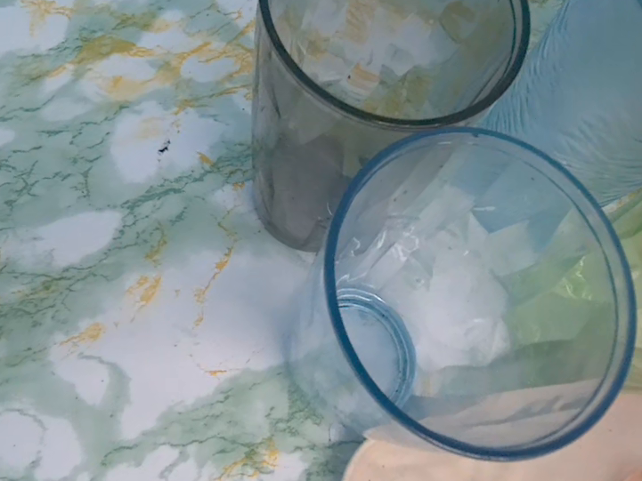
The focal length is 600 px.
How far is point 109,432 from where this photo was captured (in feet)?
0.84

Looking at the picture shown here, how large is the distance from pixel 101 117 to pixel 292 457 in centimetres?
18.6

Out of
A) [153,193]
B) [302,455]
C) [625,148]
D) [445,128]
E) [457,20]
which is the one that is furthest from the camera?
[153,193]

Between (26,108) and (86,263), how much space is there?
0.285 feet

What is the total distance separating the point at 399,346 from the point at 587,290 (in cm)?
12.7

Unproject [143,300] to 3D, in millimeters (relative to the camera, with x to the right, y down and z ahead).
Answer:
(-85, 26, 279)

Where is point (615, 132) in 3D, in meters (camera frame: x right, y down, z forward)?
(0.107, -0.037, 0.240)

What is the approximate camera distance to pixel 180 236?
292mm

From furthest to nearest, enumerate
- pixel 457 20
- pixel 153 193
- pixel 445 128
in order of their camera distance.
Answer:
pixel 153 193
pixel 457 20
pixel 445 128

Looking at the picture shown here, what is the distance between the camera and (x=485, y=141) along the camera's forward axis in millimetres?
176

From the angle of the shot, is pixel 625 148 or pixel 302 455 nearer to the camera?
pixel 625 148

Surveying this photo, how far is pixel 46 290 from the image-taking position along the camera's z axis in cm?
27.0

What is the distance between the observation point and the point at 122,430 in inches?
10.20

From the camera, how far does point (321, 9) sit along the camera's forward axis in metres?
0.22

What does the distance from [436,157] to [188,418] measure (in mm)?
161

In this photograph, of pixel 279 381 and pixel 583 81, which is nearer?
pixel 583 81

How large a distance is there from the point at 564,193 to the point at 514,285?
42 millimetres

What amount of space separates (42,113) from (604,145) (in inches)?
10.17

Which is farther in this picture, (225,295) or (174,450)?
(225,295)

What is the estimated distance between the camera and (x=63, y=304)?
0.27 m

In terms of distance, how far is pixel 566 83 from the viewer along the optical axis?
0.24m

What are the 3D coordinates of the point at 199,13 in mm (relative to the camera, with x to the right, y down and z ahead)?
(-70, -120, 334)

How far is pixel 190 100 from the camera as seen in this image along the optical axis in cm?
31.6
